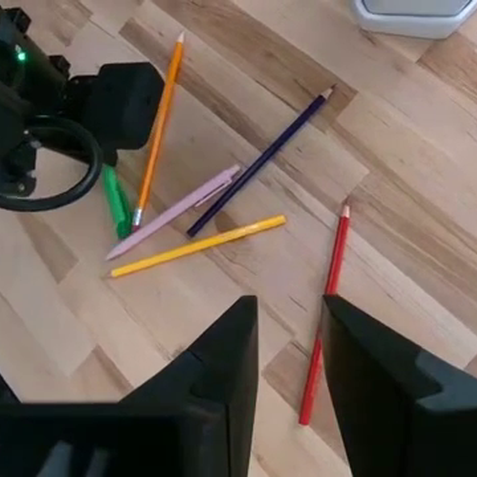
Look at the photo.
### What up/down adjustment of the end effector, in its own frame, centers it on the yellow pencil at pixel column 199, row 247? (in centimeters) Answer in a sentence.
Move the gripper 7.8 cm down.

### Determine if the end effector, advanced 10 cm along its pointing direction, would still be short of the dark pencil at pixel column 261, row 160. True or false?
true

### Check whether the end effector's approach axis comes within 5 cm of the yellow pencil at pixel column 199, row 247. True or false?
false

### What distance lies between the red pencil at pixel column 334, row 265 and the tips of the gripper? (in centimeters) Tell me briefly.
Approximately 22.7 cm.

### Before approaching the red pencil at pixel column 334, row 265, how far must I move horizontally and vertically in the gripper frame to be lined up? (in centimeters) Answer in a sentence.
Move the gripper 5.2 cm right and 7.9 cm down.

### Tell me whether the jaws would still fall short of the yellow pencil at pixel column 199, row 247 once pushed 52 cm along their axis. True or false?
false

